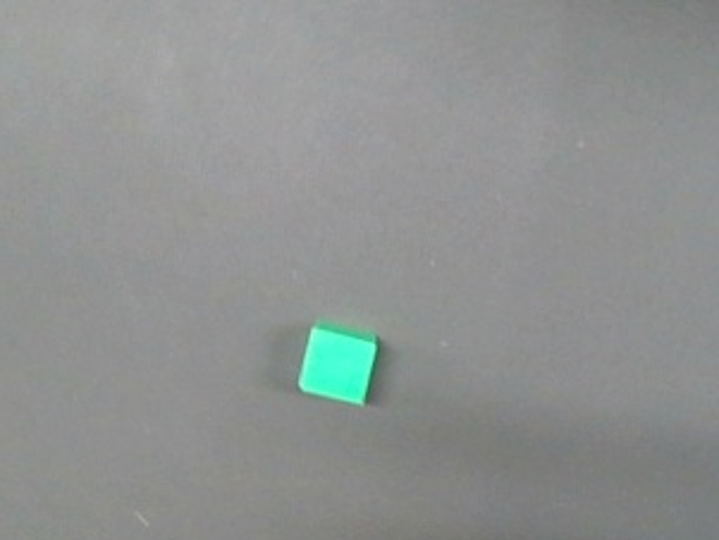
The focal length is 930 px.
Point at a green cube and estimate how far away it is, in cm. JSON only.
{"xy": [338, 366], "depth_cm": 53.1}
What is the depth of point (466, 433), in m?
0.558
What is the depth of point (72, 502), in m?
0.565
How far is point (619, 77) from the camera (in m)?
0.515
